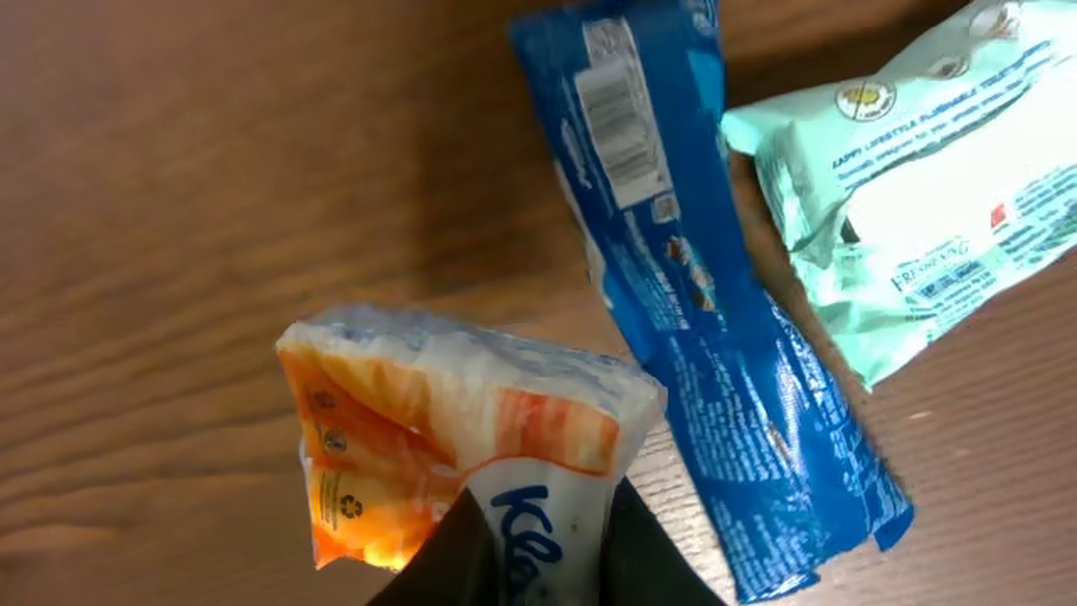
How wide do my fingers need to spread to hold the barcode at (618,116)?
0.016 m
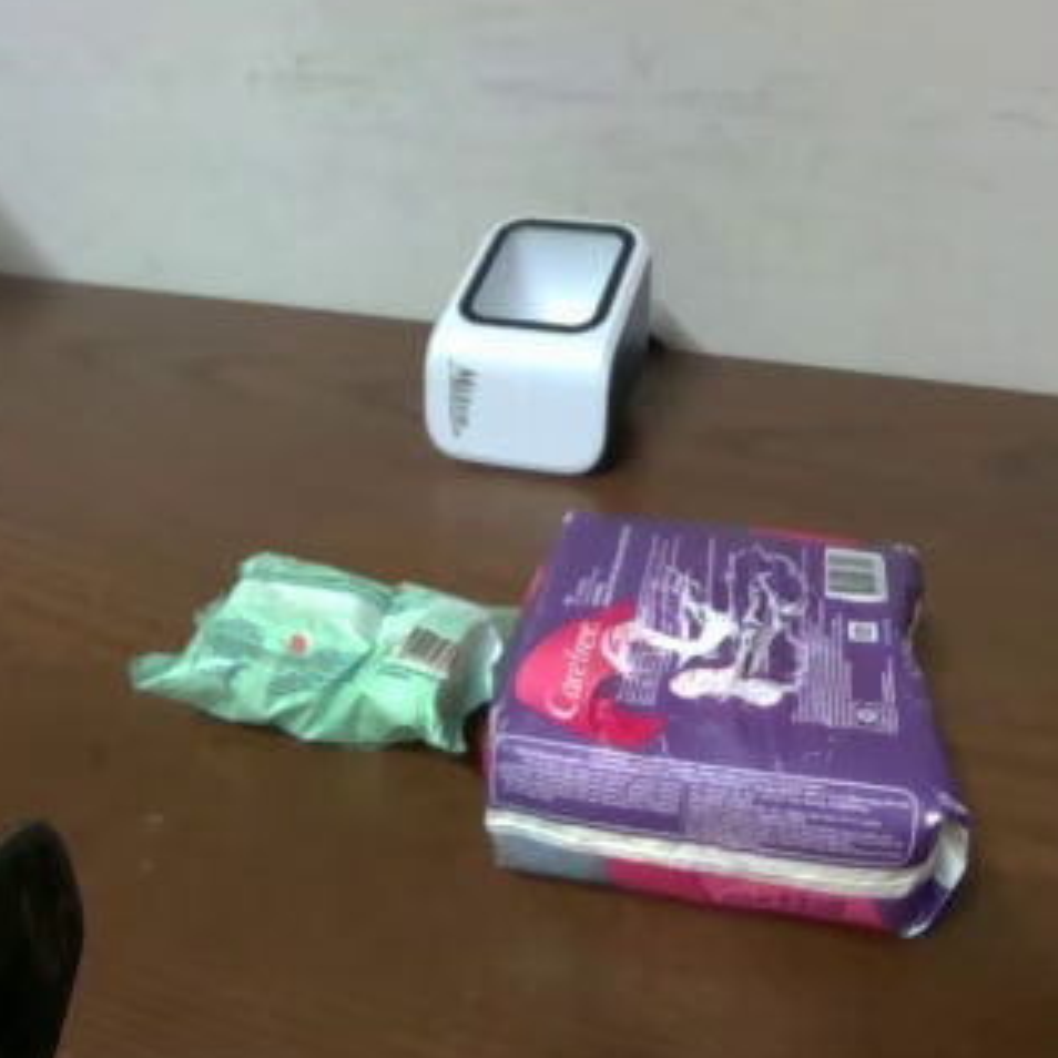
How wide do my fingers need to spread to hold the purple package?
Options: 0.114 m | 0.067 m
0.114 m
